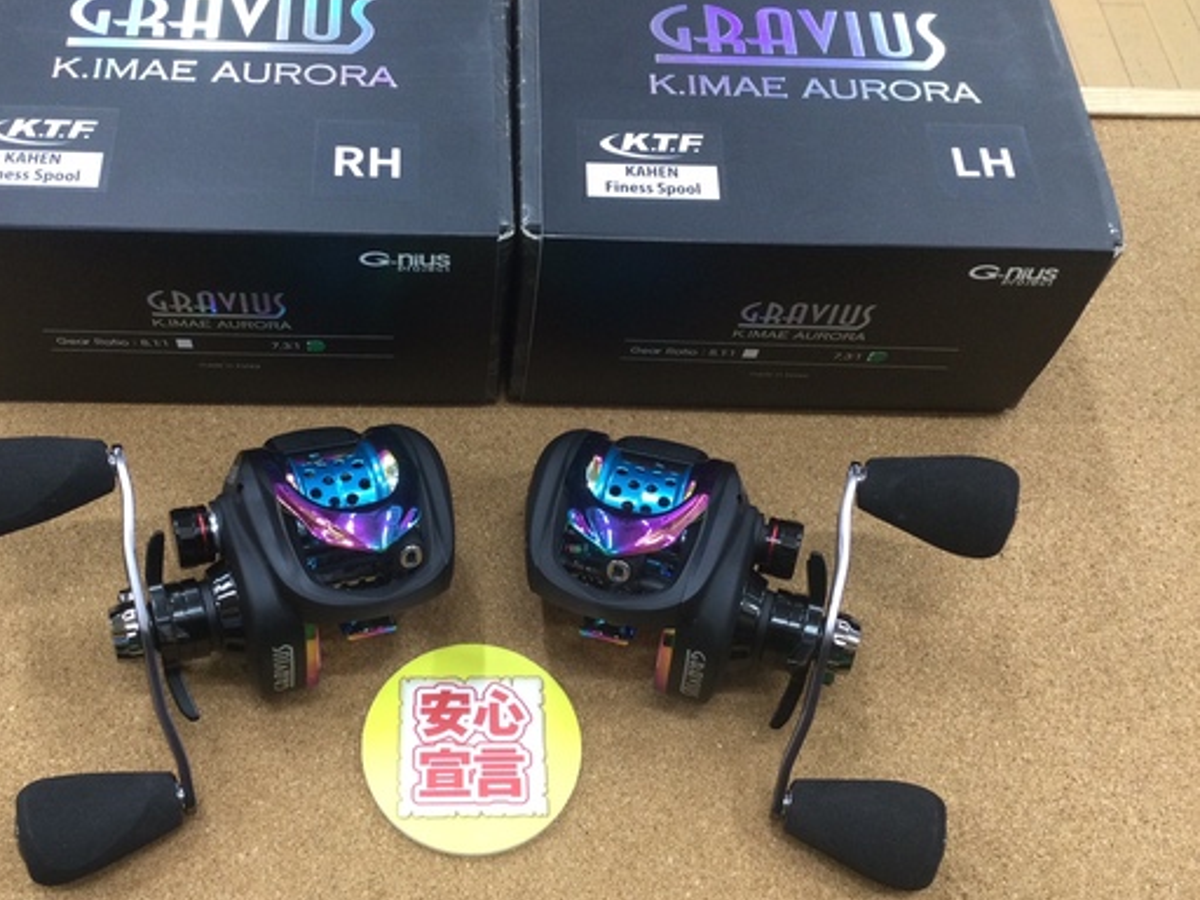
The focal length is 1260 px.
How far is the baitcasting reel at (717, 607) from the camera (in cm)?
32.6
